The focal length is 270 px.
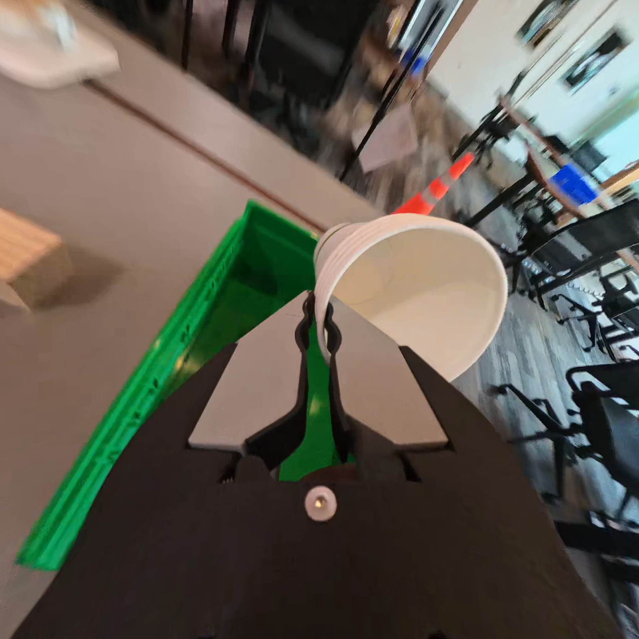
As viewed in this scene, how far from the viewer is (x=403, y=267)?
0.531ft

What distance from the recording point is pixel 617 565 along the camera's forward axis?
1.52 metres

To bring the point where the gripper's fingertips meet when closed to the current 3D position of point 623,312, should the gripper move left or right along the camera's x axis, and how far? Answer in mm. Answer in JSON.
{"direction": "right", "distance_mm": 2786}

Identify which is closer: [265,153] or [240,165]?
[240,165]

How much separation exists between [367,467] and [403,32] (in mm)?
1709

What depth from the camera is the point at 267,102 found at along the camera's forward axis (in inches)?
74.12

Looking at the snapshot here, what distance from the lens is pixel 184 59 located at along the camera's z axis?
4.858 ft

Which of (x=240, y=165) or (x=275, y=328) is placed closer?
(x=275, y=328)

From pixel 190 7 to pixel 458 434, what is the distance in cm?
204.6

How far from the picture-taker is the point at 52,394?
21.3cm

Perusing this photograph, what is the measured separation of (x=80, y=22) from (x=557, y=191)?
102.47 inches

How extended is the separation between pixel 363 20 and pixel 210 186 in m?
1.53

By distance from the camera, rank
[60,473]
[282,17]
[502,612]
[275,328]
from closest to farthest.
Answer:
[502,612] < [275,328] < [60,473] < [282,17]

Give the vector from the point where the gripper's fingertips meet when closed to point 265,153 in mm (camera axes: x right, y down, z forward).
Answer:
(-97, -288, 335)

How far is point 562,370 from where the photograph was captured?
93.35 inches

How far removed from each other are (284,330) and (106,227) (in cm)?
30.8

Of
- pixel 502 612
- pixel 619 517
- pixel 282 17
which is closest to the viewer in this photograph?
pixel 502 612

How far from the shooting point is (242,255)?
0.32 meters

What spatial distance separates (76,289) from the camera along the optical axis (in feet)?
0.83

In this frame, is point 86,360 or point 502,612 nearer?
point 502,612

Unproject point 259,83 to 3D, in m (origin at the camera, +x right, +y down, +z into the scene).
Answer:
(-0.423, -1.669, 1.897)

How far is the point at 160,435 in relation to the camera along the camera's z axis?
6.5 cm

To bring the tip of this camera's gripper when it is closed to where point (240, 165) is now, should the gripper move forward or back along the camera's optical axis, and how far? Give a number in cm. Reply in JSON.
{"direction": "forward", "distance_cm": 28.8}

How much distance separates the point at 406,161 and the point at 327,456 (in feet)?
10.85

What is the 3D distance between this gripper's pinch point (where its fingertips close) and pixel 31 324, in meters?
0.25

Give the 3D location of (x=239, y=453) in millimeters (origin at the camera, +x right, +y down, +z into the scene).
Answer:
(-19, 31, 62)

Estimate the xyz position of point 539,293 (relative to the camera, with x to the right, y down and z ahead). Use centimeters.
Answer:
(230.1, -27.6, 279.8)
